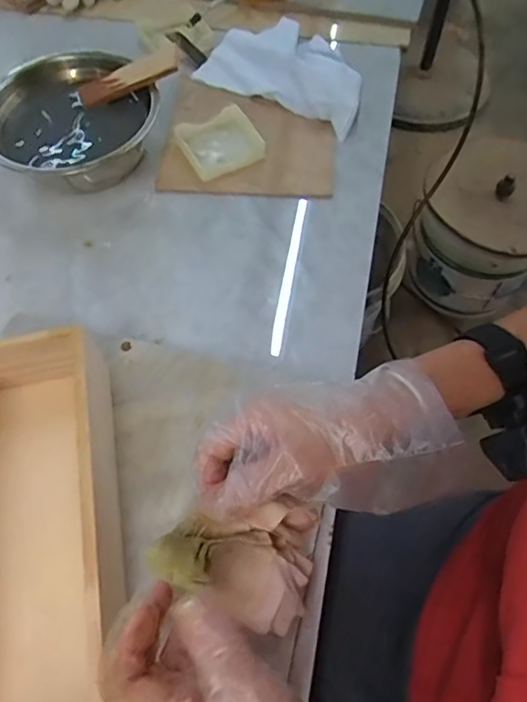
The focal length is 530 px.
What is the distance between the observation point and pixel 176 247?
515 mm

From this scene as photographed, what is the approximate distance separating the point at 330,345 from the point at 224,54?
0.406m

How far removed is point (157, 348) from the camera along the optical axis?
1.504 ft

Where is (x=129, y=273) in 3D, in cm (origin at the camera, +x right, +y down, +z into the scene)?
(-12.6, -7.2, 50.0)

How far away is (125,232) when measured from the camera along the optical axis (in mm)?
527

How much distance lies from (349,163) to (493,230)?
0.614 metres

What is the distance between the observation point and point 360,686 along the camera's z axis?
1.404 feet

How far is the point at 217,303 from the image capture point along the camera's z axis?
0.484m

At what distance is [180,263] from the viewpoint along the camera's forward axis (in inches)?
19.88

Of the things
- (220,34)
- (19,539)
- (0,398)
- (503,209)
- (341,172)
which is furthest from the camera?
(503,209)

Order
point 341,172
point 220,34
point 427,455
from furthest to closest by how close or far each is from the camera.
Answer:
point 220,34 → point 341,172 → point 427,455

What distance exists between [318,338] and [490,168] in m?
0.877

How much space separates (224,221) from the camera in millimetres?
528

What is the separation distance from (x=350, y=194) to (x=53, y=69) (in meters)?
0.319

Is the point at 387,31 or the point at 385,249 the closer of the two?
the point at 387,31

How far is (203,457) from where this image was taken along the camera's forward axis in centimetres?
30.3

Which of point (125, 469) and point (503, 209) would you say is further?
point (503, 209)

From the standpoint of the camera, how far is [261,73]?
0.612 metres

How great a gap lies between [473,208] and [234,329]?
0.815 m

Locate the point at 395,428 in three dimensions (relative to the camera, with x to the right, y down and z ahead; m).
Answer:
(0.070, 0.041, 0.281)

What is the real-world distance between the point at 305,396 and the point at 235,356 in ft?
0.536

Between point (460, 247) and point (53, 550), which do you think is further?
point (460, 247)

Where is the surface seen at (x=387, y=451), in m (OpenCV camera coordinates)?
(0.065, 0.053, 0.277)
